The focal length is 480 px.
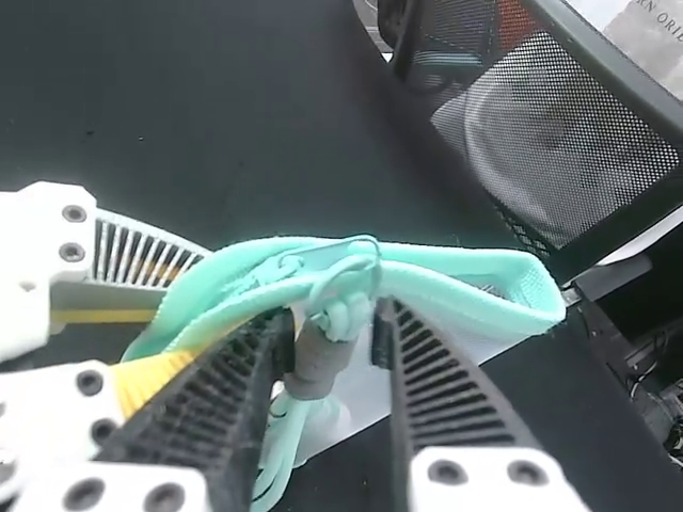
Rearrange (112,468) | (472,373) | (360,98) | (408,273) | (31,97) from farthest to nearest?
1. (360,98)
2. (31,97)
3. (408,273)
4. (472,373)
5. (112,468)

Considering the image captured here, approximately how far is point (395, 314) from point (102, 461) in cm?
7.1

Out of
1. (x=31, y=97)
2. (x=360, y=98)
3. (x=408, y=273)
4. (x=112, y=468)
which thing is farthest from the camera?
(x=360, y=98)

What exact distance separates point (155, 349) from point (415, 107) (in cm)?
51.5

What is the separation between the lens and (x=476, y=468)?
7.8 cm

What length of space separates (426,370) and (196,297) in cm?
6.1

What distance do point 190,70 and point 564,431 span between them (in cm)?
46.7

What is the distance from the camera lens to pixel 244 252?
12.1cm

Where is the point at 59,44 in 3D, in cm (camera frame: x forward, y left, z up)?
(43.1, 24.5, 18.2)

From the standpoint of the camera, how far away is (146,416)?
3.33 inches

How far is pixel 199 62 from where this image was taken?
1.598 feet

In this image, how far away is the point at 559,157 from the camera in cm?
60.1

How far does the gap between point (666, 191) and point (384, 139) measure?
301 mm

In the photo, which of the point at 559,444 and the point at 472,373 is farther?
the point at 559,444

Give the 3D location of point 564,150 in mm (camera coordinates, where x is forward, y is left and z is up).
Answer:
(593, -279, 119)

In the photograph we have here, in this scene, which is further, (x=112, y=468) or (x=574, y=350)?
(x=574, y=350)

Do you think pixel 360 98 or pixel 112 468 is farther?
pixel 360 98

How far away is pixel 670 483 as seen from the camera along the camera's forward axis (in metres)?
0.41

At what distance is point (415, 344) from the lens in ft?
0.36

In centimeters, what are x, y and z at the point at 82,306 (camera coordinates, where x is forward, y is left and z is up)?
(13.6, 7.0, -1.6)

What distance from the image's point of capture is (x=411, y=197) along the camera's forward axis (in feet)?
1.61

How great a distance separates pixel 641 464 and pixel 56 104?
22.52 inches

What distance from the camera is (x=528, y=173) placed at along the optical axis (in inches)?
25.32
